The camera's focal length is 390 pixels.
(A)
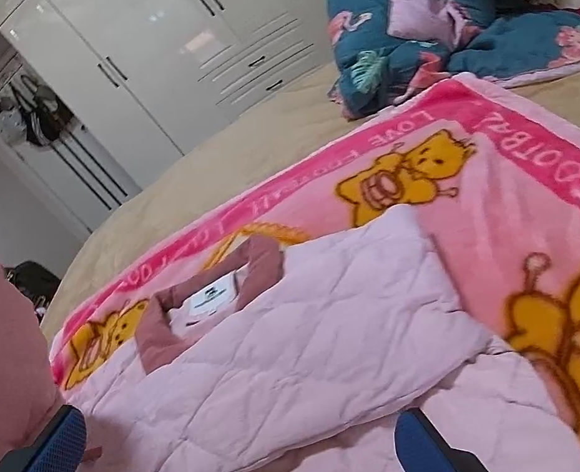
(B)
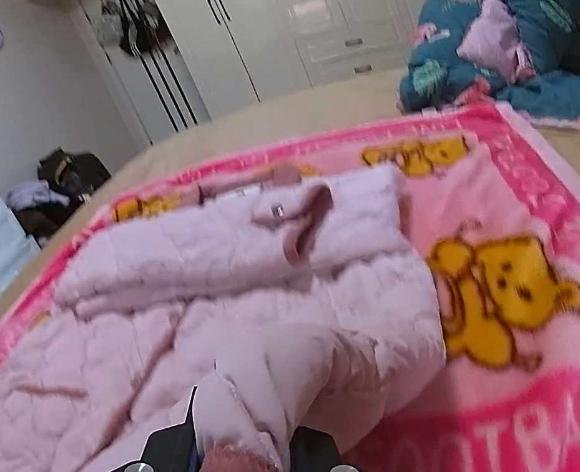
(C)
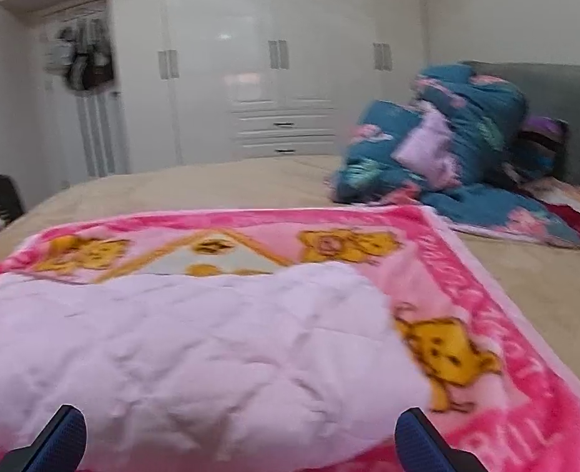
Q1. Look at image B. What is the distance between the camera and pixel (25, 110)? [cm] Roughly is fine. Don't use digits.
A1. Two hundred twenty centimetres.

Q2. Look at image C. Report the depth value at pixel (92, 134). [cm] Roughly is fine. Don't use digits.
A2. Three hundred nineteen centimetres.

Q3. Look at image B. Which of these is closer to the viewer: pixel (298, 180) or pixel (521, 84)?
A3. Pixel (298, 180).

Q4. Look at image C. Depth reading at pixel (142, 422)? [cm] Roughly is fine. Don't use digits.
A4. Twenty-four centimetres.

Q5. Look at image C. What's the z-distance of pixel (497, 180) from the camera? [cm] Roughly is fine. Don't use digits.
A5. One hundred sixteen centimetres.

